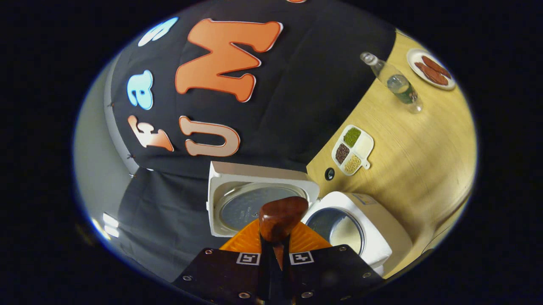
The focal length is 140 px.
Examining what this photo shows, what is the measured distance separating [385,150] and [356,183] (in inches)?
6.16

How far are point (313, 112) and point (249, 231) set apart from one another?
500 millimetres

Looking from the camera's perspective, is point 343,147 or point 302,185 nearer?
point 302,185

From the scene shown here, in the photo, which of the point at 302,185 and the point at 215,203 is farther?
the point at 302,185

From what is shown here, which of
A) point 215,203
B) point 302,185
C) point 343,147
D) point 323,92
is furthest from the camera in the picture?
point 343,147

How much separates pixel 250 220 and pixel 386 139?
1.423 feet

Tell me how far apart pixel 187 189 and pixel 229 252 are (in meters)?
0.78

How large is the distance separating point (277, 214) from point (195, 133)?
1.964 feet

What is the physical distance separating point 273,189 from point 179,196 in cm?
70.0

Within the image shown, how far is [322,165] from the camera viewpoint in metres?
0.60

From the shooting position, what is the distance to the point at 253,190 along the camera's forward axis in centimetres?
21.7

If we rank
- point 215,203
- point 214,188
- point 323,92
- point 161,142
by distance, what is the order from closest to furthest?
1. point 214,188
2. point 215,203
3. point 323,92
4. point 161,142

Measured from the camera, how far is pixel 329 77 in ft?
1.18

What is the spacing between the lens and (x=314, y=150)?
2.200ft

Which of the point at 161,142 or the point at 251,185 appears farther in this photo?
the point at 161,142

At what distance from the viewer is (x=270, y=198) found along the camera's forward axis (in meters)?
0.24

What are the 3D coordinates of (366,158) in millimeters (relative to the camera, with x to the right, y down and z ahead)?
(287, 9, 349)

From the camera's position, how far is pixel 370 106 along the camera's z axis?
35.2 centimetres

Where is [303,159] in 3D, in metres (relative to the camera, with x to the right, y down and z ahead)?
(0.165, 0.026, 0.731)

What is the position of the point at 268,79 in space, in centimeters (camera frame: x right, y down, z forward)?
(-1.5, -28.0, 37.4)

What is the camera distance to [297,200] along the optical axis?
9.1 cm

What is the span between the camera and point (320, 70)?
1.128 ft

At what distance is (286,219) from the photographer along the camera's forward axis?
81mm
